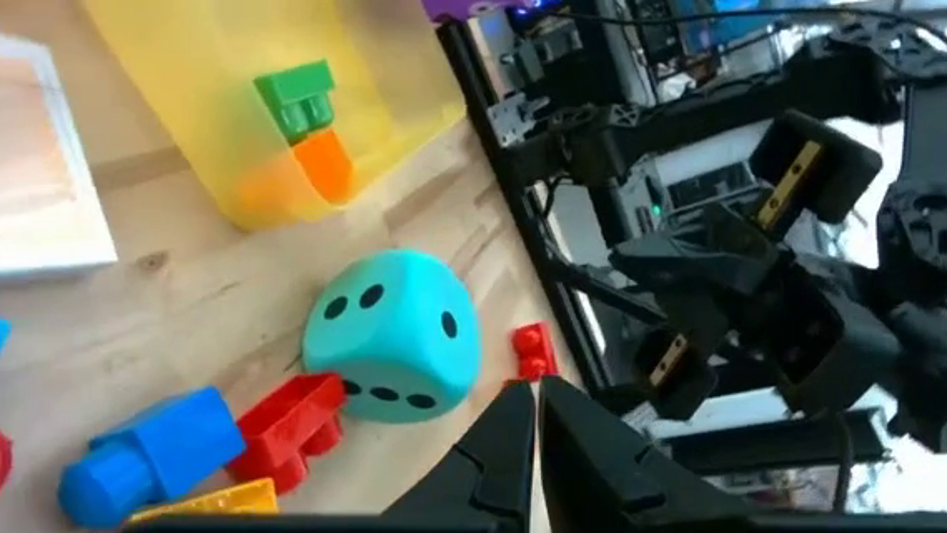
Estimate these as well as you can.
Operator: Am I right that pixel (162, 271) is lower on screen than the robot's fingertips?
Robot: No.
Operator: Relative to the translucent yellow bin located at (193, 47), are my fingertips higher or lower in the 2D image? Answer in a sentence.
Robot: In the 2D image, the fingertips appear lower than the translucent yellow bin located at (193, 47).
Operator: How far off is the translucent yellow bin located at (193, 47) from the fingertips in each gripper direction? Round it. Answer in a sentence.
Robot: From the current fingertip position, the translucent yellow bin located at (193, 47) is reached by moving 0.14 metres left, 0.08 metres up and 0.17 metres forward.
